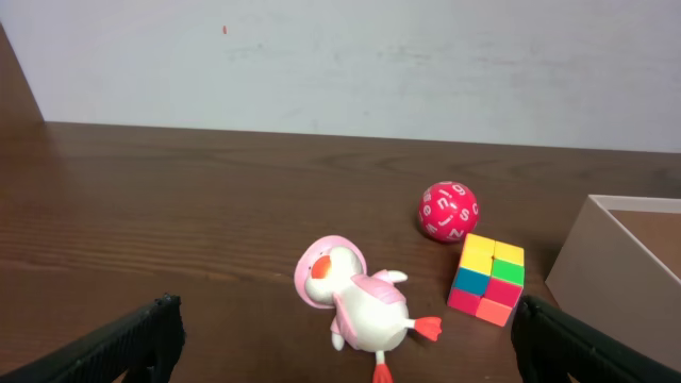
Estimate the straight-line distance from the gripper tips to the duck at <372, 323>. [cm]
15.8

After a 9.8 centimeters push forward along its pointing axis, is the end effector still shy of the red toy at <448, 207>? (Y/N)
Y

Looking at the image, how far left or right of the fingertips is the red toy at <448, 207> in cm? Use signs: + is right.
+10.5

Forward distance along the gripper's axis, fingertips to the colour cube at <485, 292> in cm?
14.4

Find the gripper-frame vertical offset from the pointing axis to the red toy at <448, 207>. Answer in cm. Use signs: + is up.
-9.4

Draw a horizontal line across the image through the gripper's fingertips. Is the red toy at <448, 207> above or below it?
above

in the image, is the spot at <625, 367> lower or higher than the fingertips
lower

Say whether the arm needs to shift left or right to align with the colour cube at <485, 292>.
right

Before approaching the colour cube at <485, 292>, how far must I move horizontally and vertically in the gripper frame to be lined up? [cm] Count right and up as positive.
(+11.5, -12.2)

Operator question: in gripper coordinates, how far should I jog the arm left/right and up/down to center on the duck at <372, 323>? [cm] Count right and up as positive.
(+2.1, -11.6)

